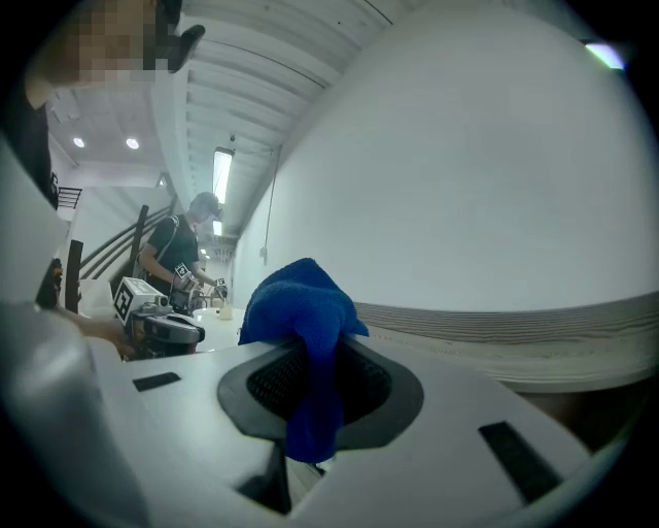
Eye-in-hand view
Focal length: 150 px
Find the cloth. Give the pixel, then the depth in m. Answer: [302, 309], 0.096m
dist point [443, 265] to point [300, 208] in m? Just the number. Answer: 0.757
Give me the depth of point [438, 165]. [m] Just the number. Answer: 0.280
